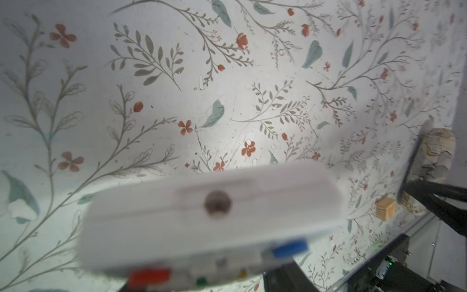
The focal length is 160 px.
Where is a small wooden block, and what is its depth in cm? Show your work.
Pixel: (386, 205)
Edge pixels: (376, 208), (394, 210)
Apparent size = sqrt((394 - 376)^2 + (210 - 208)^2) = 18 px
Real size ≈ 3.1 cm
Depth = focal length * real size / apparent size = 160 * 3.1 / 18 = 27.6 cm
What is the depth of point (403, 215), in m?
0.353
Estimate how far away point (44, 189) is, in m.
0.111
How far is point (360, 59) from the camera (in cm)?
21.1
